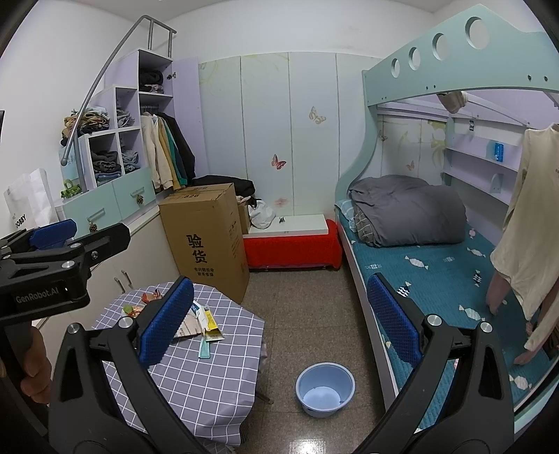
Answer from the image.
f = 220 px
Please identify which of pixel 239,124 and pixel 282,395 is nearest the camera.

Pixel 282,395.

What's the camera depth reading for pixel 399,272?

Roughly 104 cm.

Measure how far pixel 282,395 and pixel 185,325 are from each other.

Roughly 76 cm.

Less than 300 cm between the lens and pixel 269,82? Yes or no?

Yes.

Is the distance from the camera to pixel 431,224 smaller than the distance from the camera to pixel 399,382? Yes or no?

No.

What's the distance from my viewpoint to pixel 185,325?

Roughly 49 cm.

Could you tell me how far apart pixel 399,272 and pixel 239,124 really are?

Roughly 161 cm.

